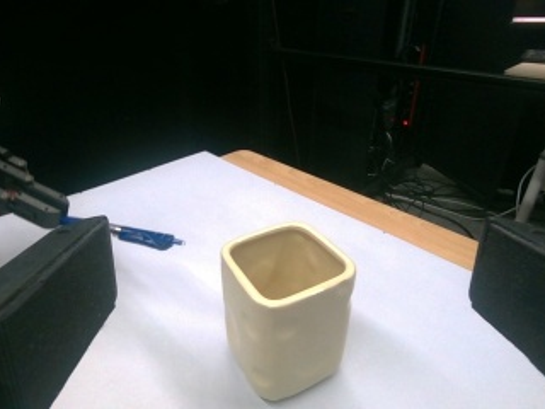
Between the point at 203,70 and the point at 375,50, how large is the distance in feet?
2.19

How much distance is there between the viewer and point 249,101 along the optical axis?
1548 millimetres

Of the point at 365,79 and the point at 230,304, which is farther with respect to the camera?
the point at 365,79

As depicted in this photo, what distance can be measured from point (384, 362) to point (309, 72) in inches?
53.92

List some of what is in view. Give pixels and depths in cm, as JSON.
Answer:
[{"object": "cup", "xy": [286, 311], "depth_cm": 23.4}]

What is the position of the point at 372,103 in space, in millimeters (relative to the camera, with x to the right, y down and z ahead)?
(408, -418, 1549)

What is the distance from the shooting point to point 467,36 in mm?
1714

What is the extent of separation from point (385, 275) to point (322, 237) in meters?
0.16

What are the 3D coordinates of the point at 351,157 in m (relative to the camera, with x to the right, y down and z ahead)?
(0.348, -0.207, 1.664)

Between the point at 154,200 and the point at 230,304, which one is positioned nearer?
the point at 230,304

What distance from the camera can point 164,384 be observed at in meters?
0.29

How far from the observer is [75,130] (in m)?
1.16

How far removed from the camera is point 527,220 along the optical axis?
1545 millimetres

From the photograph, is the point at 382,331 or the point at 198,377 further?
the point at 382,331

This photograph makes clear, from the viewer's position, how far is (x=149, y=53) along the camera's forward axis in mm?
1242

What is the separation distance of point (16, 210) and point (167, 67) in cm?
112.5

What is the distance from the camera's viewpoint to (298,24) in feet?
4.64

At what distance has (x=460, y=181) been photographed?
5.998 ft
